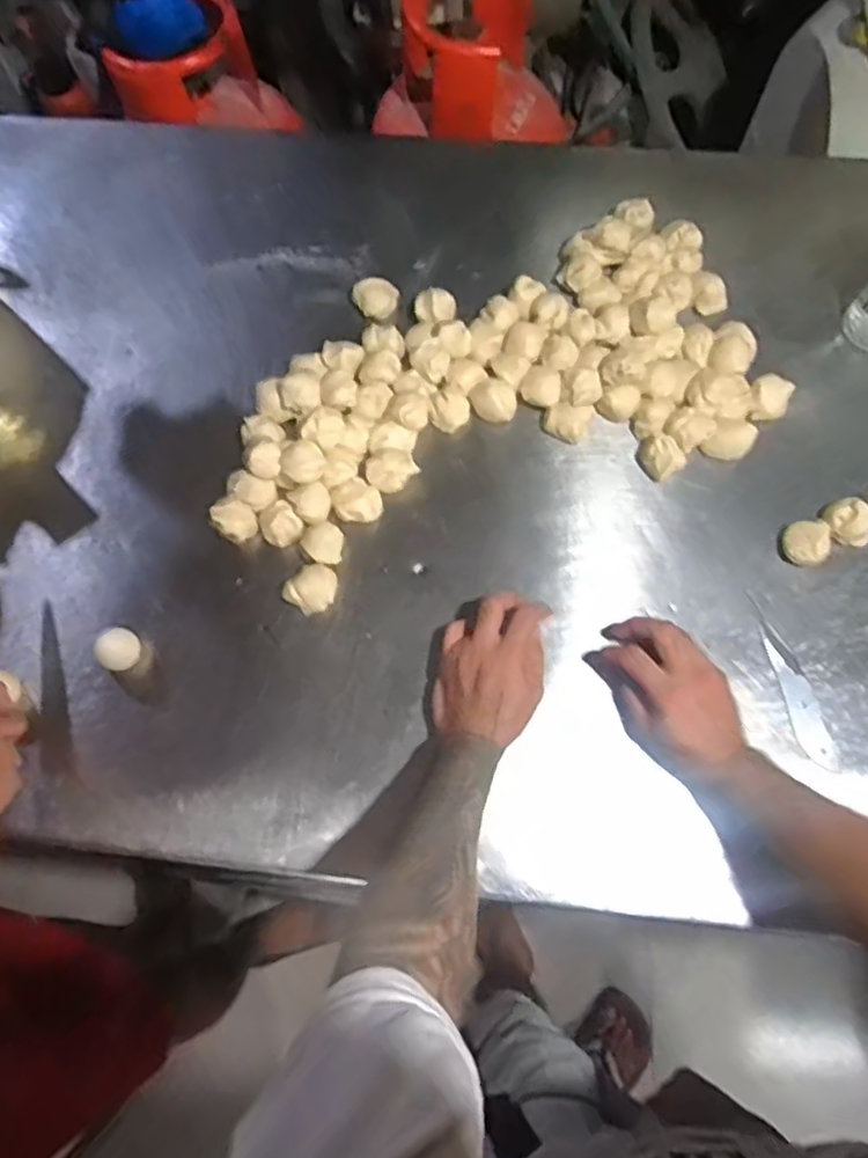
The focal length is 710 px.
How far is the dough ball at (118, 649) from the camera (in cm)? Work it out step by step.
Edges: (93, 649), (143, 649)
Physical span ~ 4.9 cm
Span in the image = 143 - 93 = 50 px
Depth = focal length * physical span / span in the image = 710 * 4.9 / 50 = 69.6 cm
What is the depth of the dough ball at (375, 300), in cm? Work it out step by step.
Edges: (351, 298), (399, 298)
Physical span ~ 5.4 cm
Span in the image = 399 - 351 = 48 px
Depth = focal length * physical span / span in the image = 710 * 5.4 / 48 = 79.9 cm
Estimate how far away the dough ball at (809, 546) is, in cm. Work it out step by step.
Edges: (780, 544), (833, 544)
Physical span ~ 5.2 cm
Span in the image = 833 - 780 = 53 px
Depth = focal length * physical span / span in the image = 710 * 5.2 / 53 = 69.7 cm
